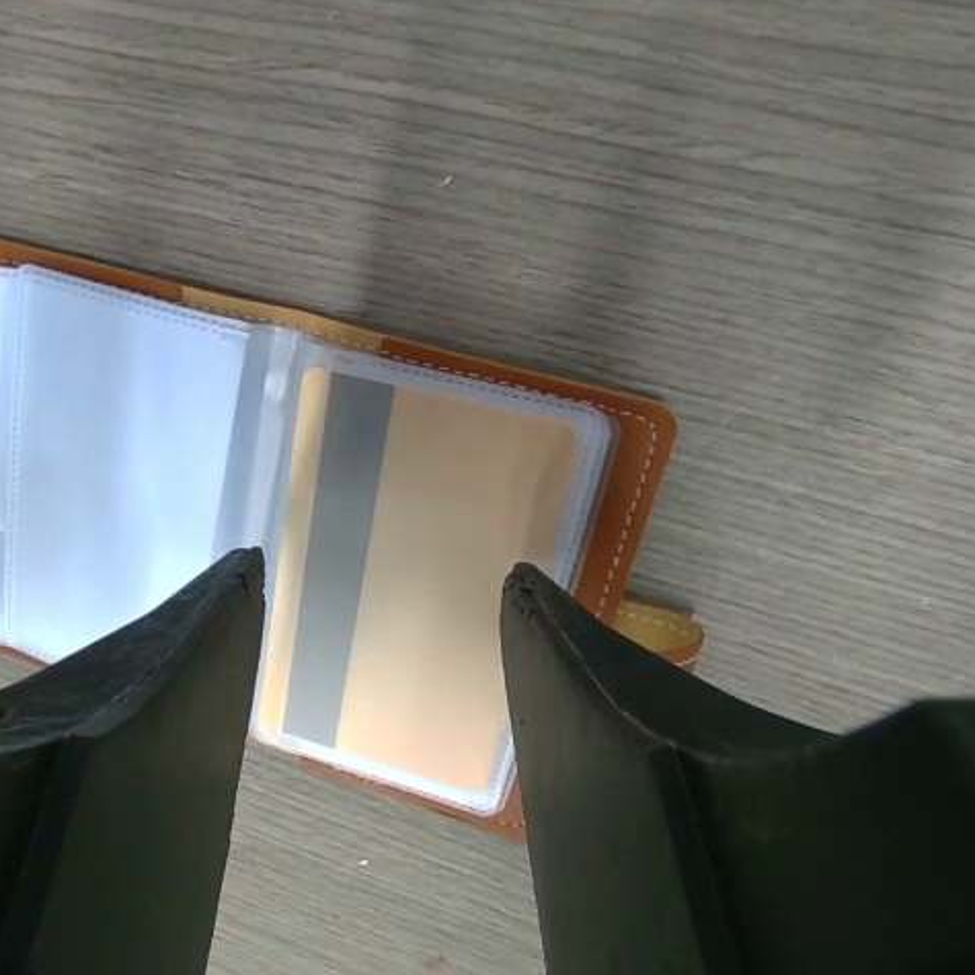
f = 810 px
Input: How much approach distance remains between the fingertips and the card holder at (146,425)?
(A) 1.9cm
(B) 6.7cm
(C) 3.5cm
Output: C
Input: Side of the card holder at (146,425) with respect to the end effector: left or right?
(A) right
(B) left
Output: B
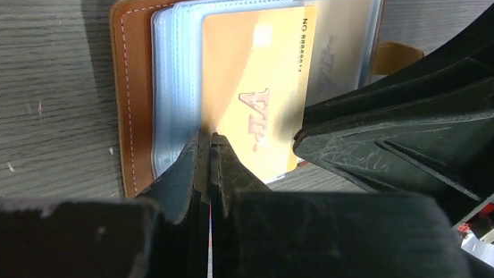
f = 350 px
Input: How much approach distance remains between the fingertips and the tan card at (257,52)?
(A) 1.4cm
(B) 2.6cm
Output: B
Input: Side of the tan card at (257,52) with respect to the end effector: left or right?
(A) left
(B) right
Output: B
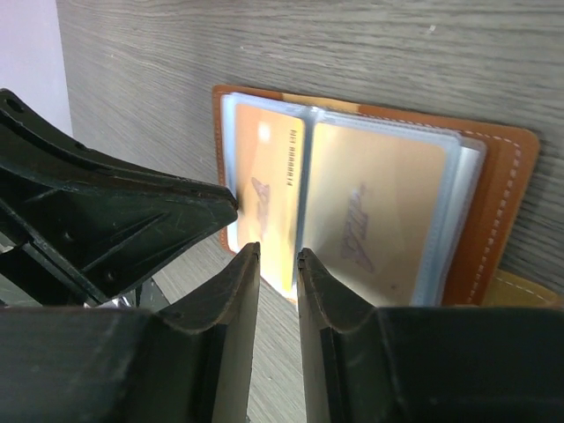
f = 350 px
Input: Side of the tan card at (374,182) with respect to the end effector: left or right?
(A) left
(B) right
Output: B
